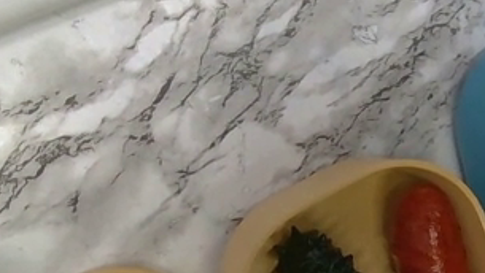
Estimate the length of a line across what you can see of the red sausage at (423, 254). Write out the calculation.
Actual size ≈ 2.8 cm
Opposite edges: (394, 263), (461, 243)
Size in the image = √((461 - 394)² + (263 - 243)²) = 70 px
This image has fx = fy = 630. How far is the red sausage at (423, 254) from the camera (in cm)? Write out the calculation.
Distance = focal length × actual size / size in the image = 630 × 2.8 / 70 = 25.2 cm
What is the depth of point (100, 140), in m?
0.23
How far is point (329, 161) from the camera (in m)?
0.26
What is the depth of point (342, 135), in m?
0.26
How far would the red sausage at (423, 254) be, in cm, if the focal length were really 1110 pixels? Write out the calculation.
Distance = focal length × actual size / size in the image = 1110 × 2.8 / 70 = 44.4 cm
